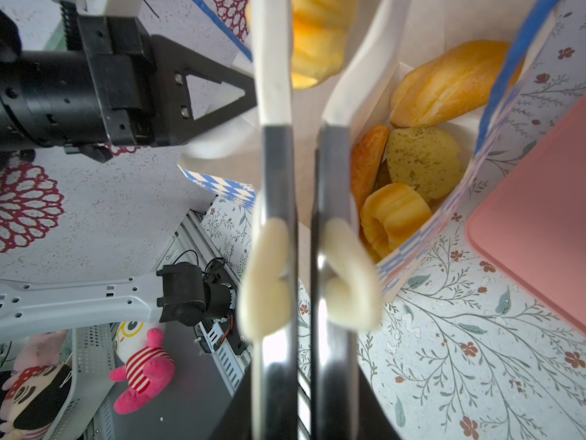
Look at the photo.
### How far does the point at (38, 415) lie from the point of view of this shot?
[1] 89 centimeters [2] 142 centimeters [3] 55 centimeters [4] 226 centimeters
[3] 55 centimeters

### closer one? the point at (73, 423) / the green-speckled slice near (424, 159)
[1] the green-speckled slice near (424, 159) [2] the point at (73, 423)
[1] the green-speckled slice near (424, 159)

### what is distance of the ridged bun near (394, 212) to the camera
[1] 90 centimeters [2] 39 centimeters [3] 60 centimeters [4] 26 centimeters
[4] 26 centimeters

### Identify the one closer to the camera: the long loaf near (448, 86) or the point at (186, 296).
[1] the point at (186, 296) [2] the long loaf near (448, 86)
[2] the long loaf near (448, 86)

